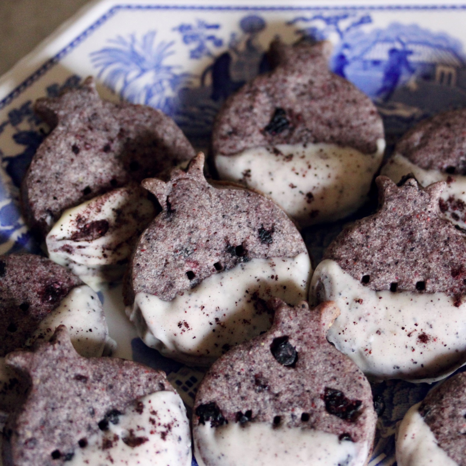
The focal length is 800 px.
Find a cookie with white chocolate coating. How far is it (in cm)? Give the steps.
Location: (210, 267)
Edge pixels: (164, 352), (253, 192)
Size in the image = sqrt((253 - 164)**2 + (352 - 192)**2) = 183 px
Real size ~ 6.0 cm
Depth = focal length * real size / size in the image = 800 * 6.0 / 183 = 26.2 cm
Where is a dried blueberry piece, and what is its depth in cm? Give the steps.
Location: (340, 404)
Edge pixels: (324, 394), (356, 414)
Size in the image = sqrt((356 - 324)**2 + (414 - 394)**2) = 38 px
Real size ~ 1.1 cm
Depth = focal length * real size / size in the image = 800 * 1.1 / 38 = 23.2 cm
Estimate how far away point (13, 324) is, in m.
0.260
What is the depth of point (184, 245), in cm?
25.9
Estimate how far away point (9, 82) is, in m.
0.308
